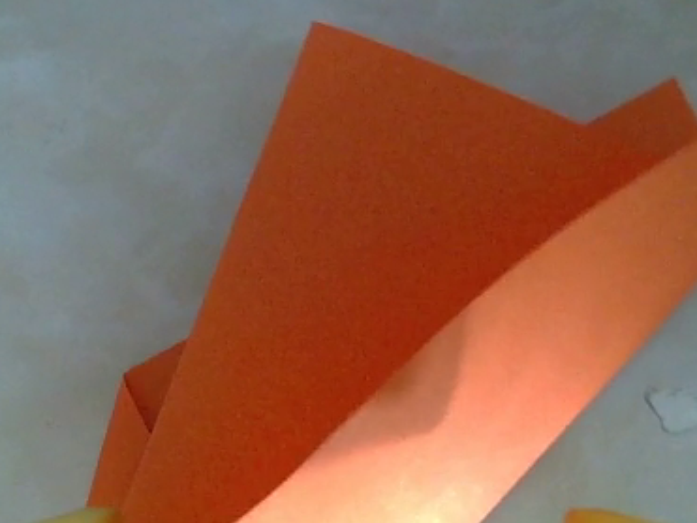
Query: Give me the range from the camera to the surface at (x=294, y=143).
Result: About 107 mm
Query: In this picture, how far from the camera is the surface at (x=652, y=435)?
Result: About 118 mm
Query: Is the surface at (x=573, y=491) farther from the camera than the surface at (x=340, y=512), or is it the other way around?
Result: The surface at (x=573, y=491)
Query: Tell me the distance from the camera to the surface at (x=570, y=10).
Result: About 117 mm
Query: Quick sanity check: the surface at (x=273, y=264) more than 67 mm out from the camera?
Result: Yep
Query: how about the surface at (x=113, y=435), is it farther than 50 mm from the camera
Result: Yep
